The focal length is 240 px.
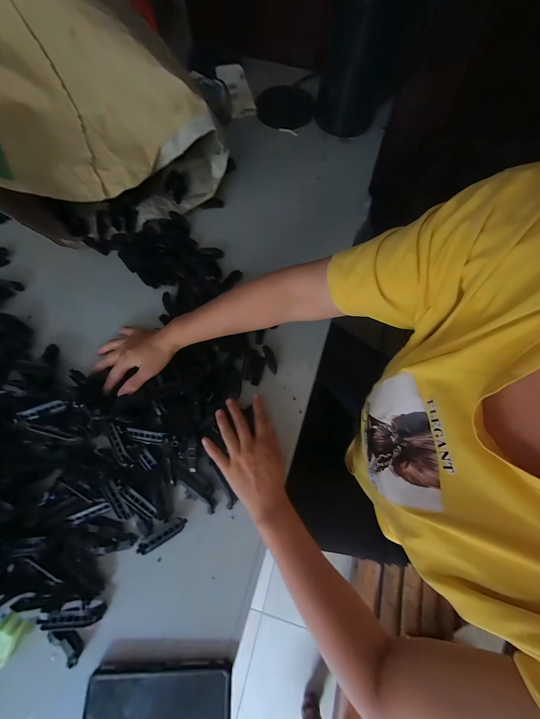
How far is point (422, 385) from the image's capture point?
9.31 inches

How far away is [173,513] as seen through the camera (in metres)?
0.348

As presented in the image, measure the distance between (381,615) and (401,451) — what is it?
529 mm

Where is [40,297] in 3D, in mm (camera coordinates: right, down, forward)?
(-439, -118, 457)

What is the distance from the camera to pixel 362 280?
0.235 m

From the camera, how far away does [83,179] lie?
0.437 m

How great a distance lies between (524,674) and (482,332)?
0.694 ft

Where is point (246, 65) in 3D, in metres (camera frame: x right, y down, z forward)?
(-0.068, -0.858, 0.697)

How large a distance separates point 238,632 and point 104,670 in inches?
6.37

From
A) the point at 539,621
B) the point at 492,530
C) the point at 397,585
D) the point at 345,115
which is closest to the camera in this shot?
the point at 539,621

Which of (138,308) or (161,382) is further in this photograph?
(138,308)

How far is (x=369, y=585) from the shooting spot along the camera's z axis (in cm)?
53.1

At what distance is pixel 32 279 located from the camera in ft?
1.526

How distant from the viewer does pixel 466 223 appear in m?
0.176

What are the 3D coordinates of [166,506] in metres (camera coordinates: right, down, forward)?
(-0.150, 0.213, 0.347)

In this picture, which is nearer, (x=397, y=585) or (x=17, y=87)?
(x=17, y=87)

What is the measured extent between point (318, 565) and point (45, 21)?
91.8 cm

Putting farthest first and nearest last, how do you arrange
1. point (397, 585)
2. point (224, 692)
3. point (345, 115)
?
point (345, 115), point (397, 585), point (224, 692)

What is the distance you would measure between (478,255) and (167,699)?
1.859 feet

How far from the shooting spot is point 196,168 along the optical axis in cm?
54.3

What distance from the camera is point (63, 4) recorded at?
0.376 m

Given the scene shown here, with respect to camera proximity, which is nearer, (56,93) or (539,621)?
(539,621)

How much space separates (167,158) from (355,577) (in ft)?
3.134
